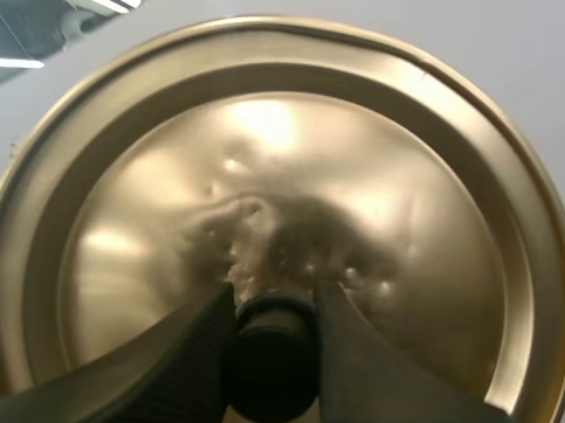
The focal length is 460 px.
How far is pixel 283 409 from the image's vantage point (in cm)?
11.2

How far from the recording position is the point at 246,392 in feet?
0.368

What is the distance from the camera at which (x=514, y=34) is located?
333 millimetres

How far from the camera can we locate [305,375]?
4.33 inches

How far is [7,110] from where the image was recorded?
1.094 feet

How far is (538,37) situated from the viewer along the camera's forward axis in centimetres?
33.5

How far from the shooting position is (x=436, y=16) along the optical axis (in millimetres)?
326

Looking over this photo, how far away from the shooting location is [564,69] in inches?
13.40
